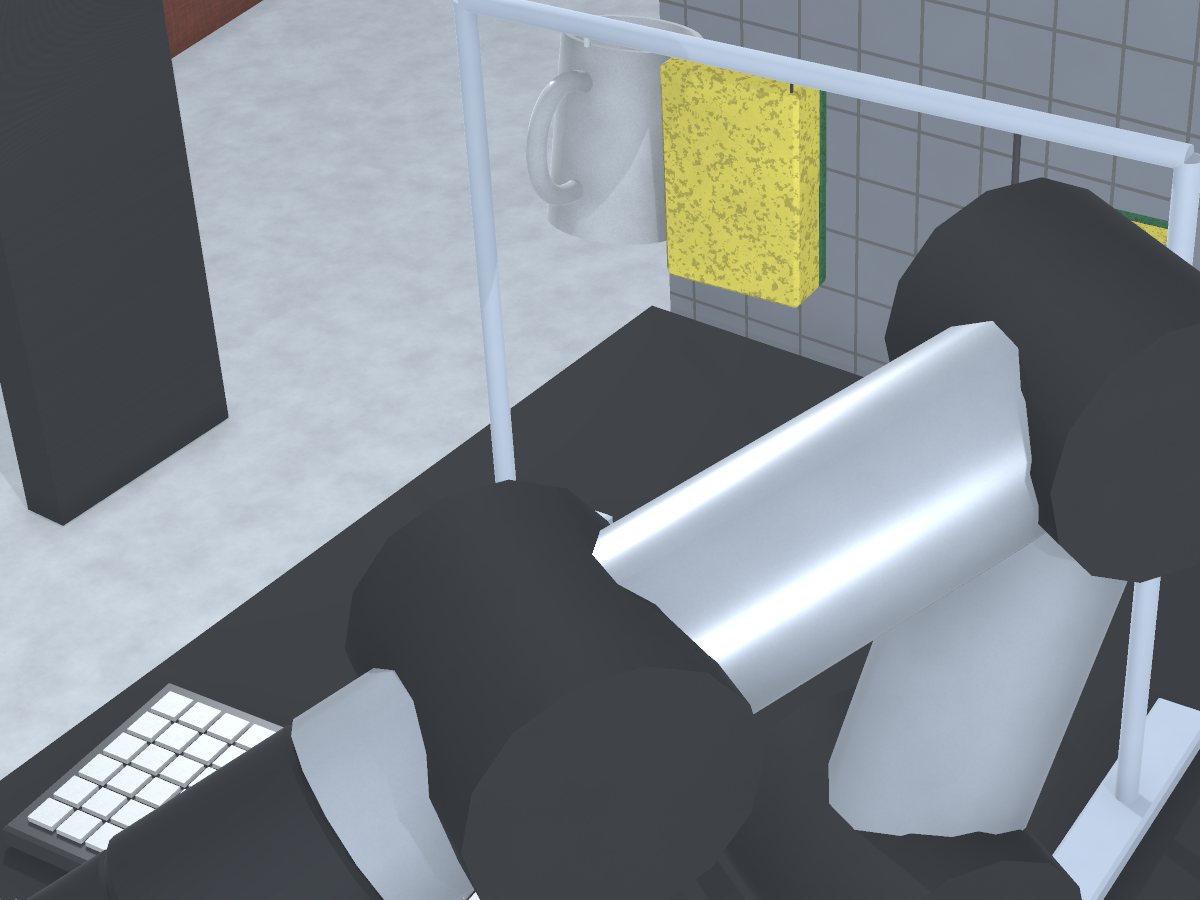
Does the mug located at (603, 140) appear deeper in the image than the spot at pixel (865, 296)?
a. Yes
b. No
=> b
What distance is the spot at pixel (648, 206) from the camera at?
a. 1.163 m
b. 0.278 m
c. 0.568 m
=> a
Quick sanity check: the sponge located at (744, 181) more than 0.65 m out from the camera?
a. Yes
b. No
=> a
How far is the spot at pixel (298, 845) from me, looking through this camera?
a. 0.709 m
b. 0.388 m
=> a
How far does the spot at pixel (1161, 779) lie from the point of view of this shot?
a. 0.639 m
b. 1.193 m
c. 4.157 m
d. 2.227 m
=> b
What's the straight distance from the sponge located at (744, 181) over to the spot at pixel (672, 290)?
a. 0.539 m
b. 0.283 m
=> a
